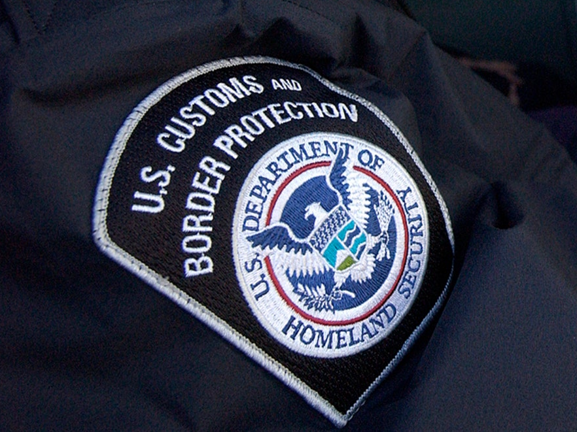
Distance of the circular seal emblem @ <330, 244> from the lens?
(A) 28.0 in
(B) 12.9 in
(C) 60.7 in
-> B
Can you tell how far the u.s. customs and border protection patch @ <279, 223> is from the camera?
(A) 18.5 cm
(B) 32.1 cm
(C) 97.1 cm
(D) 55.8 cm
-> B
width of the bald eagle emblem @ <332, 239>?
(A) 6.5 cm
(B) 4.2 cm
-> B
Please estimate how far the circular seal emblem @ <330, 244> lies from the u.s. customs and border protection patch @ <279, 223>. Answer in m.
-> 0.017 m
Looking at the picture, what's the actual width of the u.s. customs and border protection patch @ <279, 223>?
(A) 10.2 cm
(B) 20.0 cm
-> A
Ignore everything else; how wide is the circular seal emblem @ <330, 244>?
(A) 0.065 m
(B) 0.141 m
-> A
